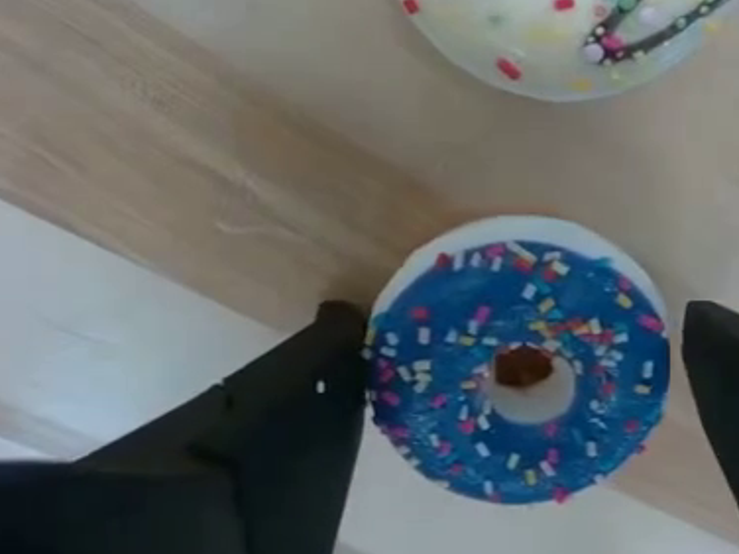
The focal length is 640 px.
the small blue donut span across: 4.3 cm.
